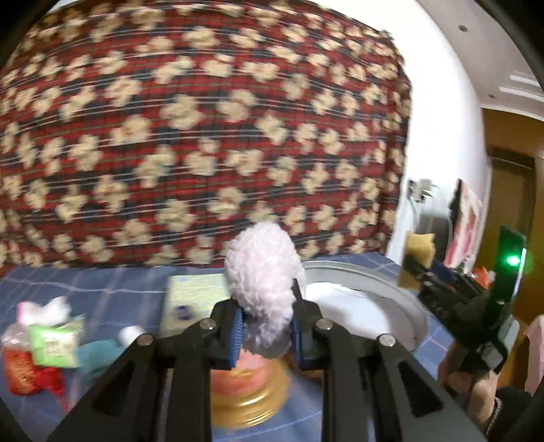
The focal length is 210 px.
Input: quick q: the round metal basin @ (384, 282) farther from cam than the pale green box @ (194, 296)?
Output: yep
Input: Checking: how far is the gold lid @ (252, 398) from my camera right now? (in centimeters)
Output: 13.4 centimeters
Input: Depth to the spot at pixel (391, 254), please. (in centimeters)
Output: 78.1 centimeters
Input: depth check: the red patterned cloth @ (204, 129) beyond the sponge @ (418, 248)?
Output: yep
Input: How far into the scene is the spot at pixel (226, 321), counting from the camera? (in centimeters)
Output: 8.5 centimeters
